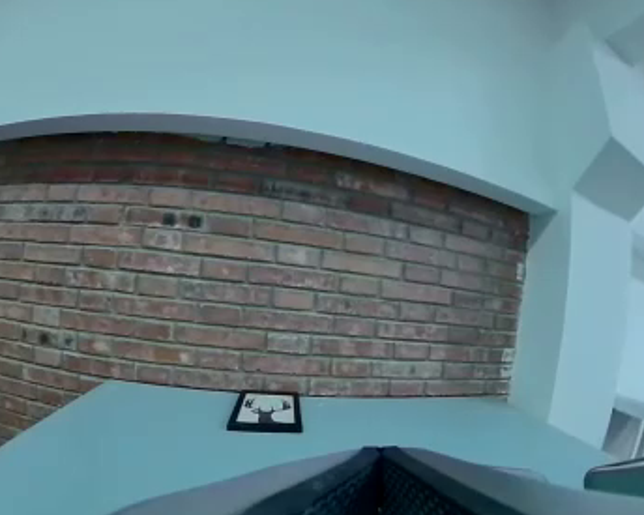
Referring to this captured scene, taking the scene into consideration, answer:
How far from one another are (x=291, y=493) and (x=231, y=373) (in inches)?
28.73

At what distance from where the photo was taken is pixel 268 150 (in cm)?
79.0

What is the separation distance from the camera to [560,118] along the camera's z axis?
2.452ft

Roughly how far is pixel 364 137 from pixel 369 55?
0.867ft

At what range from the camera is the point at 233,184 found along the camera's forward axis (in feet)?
2.53

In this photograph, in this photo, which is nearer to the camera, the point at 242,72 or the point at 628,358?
the point at 242,72

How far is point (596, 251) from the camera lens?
674 mm

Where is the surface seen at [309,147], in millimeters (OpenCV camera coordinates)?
(-36, -286, 740)

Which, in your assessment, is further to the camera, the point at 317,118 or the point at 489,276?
the point at 489,276

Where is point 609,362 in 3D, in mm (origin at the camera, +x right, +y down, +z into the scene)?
(1007, 333, 633)

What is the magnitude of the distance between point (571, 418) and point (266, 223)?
1138 mm

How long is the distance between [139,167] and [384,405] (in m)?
0.94

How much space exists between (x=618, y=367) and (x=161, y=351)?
1528mm

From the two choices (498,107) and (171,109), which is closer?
(171,109)

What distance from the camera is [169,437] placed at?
17.55 inches

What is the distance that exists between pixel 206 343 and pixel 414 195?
71.5 centimetres

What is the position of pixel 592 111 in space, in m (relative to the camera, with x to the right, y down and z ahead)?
(0.798, -0.514, 0.615)

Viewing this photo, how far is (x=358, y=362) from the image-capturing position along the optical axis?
74.9 centimetres

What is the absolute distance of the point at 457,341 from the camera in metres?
0.79

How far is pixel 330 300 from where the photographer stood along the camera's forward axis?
0.76 metres

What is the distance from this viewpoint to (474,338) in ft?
2.61
